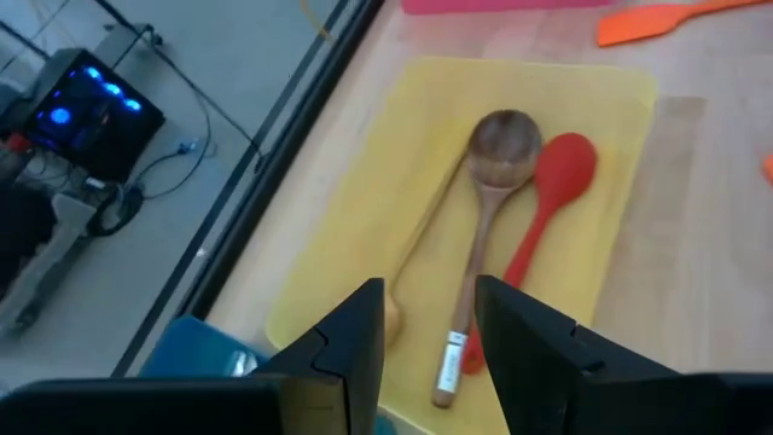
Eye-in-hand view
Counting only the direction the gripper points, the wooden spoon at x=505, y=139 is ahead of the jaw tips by 8.4 inches.
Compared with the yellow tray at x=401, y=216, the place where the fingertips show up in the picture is lower.
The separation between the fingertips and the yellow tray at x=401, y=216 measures 9.2 inches.
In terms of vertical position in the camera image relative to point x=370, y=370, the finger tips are further up.
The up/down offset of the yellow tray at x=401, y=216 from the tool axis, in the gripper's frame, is 2.3 inches down.
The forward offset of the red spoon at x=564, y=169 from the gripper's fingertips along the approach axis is 7.3 inches.
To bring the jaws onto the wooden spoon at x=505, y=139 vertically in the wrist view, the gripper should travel 0.5 inches up.
